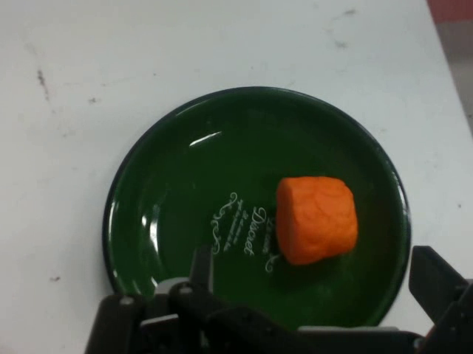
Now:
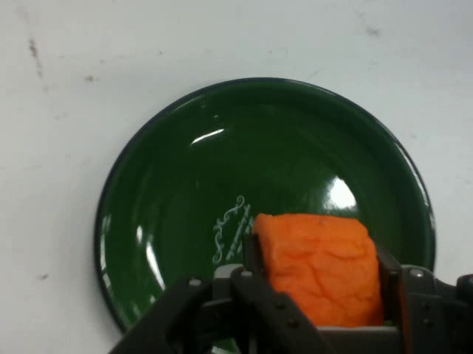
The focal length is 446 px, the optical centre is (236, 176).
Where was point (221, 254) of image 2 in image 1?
[219, 245]
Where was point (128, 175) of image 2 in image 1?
[131, 179]
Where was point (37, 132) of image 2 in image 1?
[47, 149]
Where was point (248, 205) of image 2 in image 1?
[241, 200]
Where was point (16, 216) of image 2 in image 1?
[30, 224]
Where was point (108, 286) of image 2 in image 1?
[116, 277]
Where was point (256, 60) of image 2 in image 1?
[241, 74]
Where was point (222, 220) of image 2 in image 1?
[218, 215]
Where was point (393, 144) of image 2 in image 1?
[367, 136]
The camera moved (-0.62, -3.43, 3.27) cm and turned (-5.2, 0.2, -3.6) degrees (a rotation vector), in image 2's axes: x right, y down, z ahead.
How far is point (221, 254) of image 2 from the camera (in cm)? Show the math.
In image 1: (219, 245)
Lens distortion: small
With the camera's turn undone = (219, 245) rotated by (5.2, -0.2, 3.6) degrees = (215, 203)
Disparity in y = 203 - 254 = -51 px
Pixels from centre = 203 - 176 = 27 px
Depth = (focal length * move down - pixels from centre * move ahead) / disparity = (446 * (-3.43) - 27 * 3.27) / (-51) = (-1529.78 - 88.29) / (-51) = -1618.07 / (-51) = 31.7 cm
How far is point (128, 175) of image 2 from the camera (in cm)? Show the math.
In image 1: (131, 179)
Lens distortion: small
With the camera's turn undone = (131, 179) rotated by (5.2, -0.2, 3.6) degrees = (130, 132)
Disparity in y = 132 - 175 = -43 px
Pixels from centre = 132 - 176 = -44 px
Depth = (focal length * move down - pixels from centre * move ahead) / disparity = (446 * (-3.43) - (-44) * 3.27) / (-43) = (-1529.78 - (-143.88)) / (-43) = -1385.9 / (-43) = 32.2 cm
